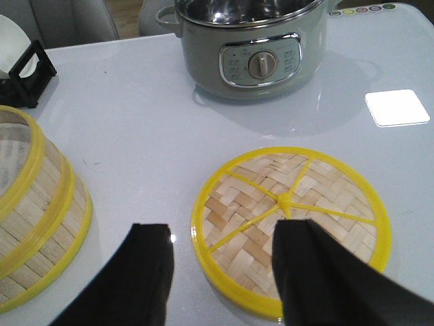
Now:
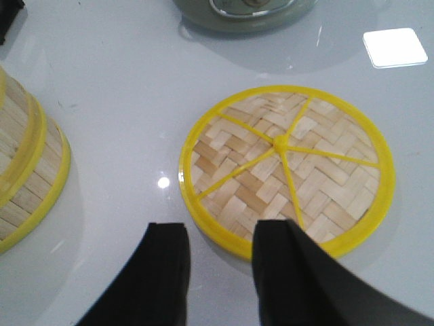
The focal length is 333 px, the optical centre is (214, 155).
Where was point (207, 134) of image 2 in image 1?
[217, 191]
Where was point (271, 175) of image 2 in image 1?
hidden
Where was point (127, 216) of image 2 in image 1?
hidden
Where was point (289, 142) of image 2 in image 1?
[292, 199]
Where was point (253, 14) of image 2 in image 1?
[258, 85]
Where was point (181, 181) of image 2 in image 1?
[193, 235]
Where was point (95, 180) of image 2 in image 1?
[114, 233]
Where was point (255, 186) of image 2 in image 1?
[261, 240]
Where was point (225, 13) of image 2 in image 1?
[234, 84]
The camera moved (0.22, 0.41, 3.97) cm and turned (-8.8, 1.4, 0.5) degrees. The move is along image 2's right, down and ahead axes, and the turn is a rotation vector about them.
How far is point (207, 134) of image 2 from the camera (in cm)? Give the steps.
Same point in image 1: (217, 191)
Lens distortion: small
With the camera's turn undone = (217, 191) rotated by (8.8, -1.4, -0.5) degrees = (209, 140)
Disparity in y = 140 − 134 = 6 px, too small to triangulate
Depth by eye ≈ 37.7 cm
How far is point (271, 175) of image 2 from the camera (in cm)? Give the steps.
Same point in image 1: hidden, so can't triangulate
Depth by eye ≈ 32.3 cm
